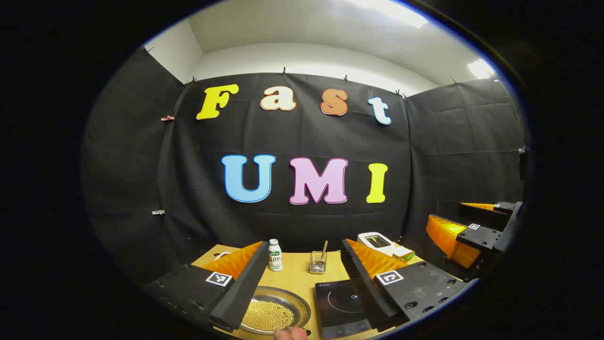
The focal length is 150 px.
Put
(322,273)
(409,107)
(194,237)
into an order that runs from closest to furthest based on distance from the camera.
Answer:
(322,273), (194,237), (409,107)

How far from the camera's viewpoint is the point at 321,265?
54.1 cm

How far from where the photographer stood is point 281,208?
876 millimetres

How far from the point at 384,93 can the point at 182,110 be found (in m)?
1.686

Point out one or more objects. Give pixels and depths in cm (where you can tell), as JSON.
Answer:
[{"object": "white toaster", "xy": [377, 241], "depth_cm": 52.5}, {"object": "shallow metal pot", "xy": [273, 313]}, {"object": "black induction cooktop", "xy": [341, 307]}, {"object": "small white bottle", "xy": [275, 255], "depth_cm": 57.0}, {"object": "wire holder", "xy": [318, 262]}, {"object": "wooden table", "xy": [297, 276], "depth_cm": 50.6}]

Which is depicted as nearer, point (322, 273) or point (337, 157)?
point (322, 273)

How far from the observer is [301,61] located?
38.37 inches

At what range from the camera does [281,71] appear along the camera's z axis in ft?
3.150

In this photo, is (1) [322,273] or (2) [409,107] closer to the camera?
(1) [322,273]

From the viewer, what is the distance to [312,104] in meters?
0.930

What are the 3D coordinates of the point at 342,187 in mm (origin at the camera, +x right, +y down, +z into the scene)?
(251, 93, 898)

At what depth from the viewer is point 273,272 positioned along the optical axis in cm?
53.6

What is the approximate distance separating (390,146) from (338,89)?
2.026 feet

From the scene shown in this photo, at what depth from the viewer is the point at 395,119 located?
0.954 meters

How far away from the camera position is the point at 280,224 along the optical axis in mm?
869

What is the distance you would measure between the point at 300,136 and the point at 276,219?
0.593 metres

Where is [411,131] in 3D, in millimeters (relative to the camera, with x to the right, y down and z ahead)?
(894, -395, 947)

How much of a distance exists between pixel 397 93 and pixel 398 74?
0.412m
